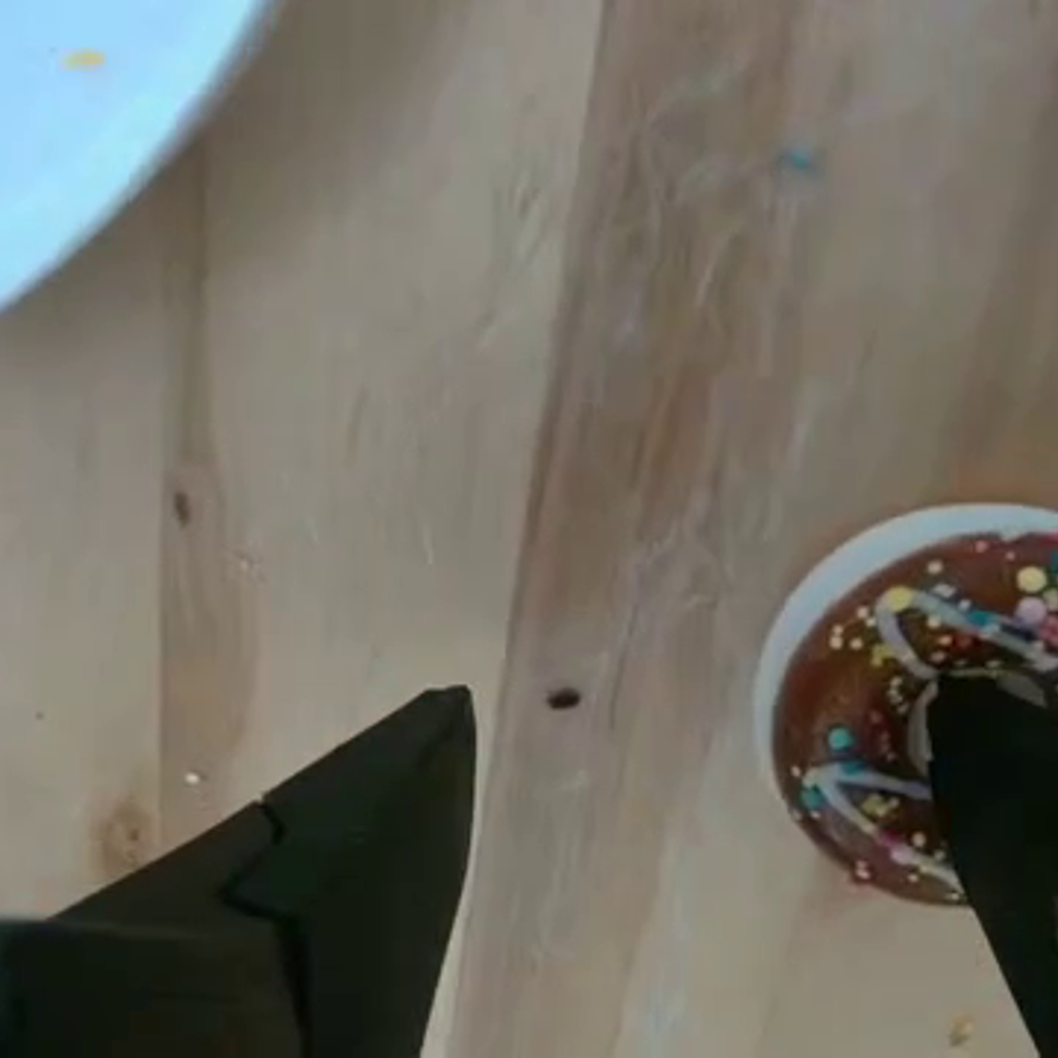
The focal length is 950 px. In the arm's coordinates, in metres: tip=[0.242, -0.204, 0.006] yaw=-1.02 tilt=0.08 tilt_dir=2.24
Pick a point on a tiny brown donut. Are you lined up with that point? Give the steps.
Tiny brown donut: at (859, 695)
Spot straight below the gripper: (694, 623)
Offset right in the picture: about 0.019 m
Offset up in the picture: about 0.000 m
Picture right, in the arm's axes = (cos(yaw), sin(yaw)) = (cos(-1.02), sin(-1.02)) = (0.523, -0.852)
Picture up, in the arm's axes = (-sin(yaw), cos(yaw)) = (0.852, 0.523)
Move = offset right * picture right + offset up * picture up = 0.019 * (0.523, -0.852) + 0.000 * (0.852, 0.523) = (0.010, -0.016) m
New position = tip + move = (0.242, -0.204) + (0.010, -0.016) = (0.252, -0.220) m
Length of the move = sqrt(0.010^2 + (-0.016)^2) = 0.019 m
Lined up (within 0.02 m)? 0.019 < 0.02, so yes
